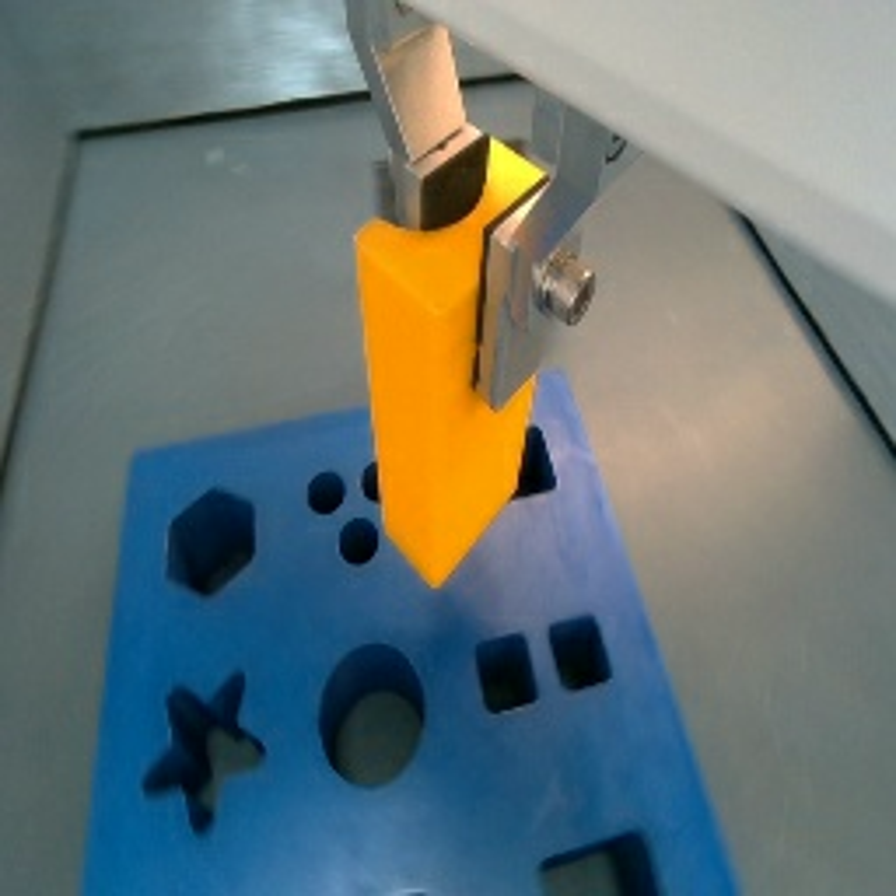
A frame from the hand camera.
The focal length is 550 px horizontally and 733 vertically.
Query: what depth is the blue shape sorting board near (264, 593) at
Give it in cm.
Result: 24.0
